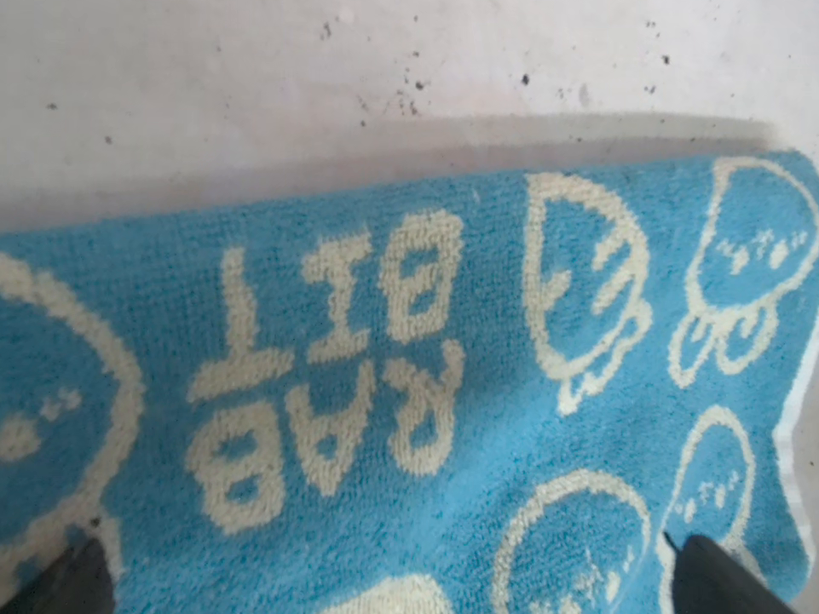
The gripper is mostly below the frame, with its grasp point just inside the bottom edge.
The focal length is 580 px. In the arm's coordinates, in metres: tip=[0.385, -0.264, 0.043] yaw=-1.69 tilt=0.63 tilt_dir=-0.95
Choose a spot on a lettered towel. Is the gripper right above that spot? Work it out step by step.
Lettered towel: pixel (378, 417)
Going straight down, the gripper lands at: (339, 520)
Offset right in the picture ≈ 0.009 m
Offset up in the picture ≈ 0.018 m
Picture right, in the arm's axes = (cos(yaw), sin(yaw)) = (cos(-1.69), sin(-1.69)) = (-0.119, -0.993)
Picture up, in the arm's axes = (-sin(yaw), cos(yaw)) = (0.993, -0.119)
Move = offset right × picture right + offset up × picture up = 0.009 × (-0.119, -0.993) + 0.018 × (0.993, -0.119) = (0.017, -0.011) m
Goal = tip + move = (0.385, -0.264) + (0.017, -0.011) = (0.402, -0.275) m
Length of the move = √(0.017² + (-0.011)²) = 0.02025 m
Lined up (within 0.02 m)? 0.02025 ≥ 0.02, so no
